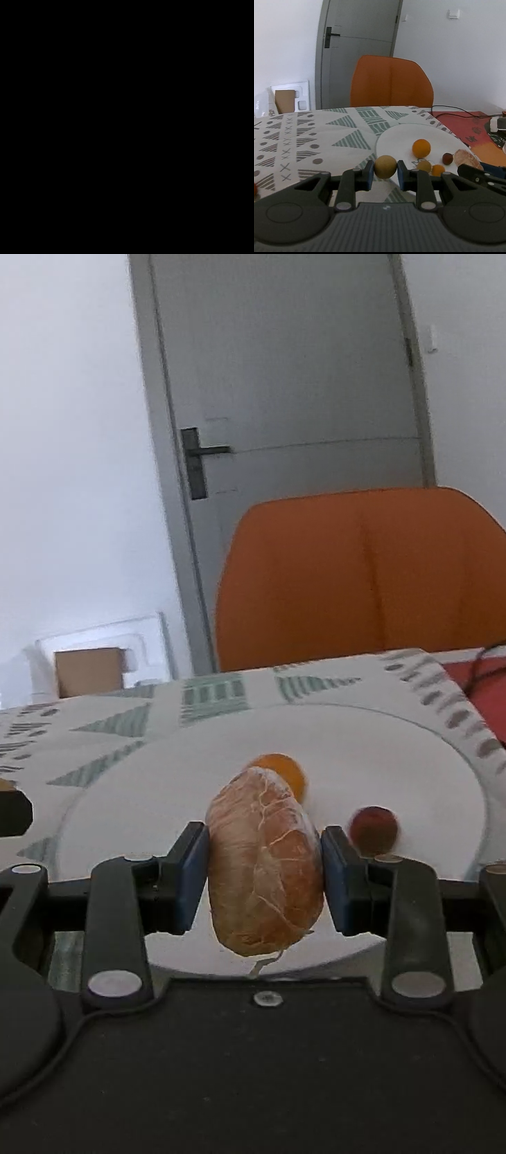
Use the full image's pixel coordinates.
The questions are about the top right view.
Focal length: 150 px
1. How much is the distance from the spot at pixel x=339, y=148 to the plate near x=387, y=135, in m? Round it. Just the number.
0.10
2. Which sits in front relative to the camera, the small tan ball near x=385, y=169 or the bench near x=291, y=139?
small tan ball
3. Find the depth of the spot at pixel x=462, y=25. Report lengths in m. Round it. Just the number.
0.70
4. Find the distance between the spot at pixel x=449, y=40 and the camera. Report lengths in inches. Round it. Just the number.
33
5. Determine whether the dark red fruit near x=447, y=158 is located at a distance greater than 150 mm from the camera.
yes
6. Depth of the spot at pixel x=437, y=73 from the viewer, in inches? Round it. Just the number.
40
